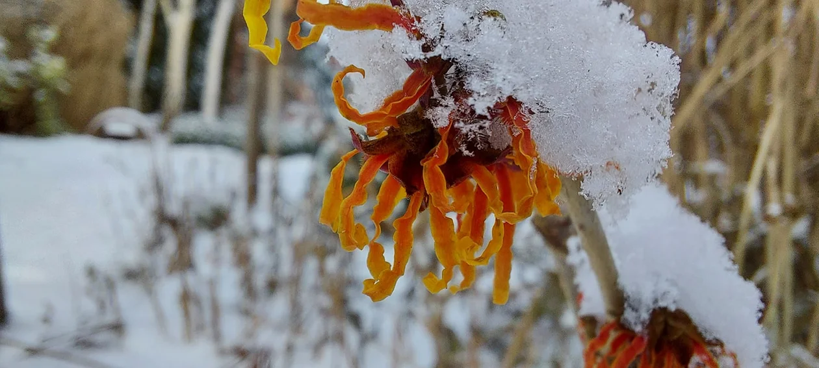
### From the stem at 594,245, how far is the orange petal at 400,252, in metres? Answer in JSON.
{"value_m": 0.030}

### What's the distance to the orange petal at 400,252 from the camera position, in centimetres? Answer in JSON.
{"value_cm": 7.2}

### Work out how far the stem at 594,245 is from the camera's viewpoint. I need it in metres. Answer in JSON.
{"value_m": 0.083}

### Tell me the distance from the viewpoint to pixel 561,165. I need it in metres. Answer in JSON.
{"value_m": 0.070}

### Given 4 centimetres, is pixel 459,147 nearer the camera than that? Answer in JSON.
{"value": false}

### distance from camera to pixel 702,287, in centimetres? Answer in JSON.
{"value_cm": 9.5}

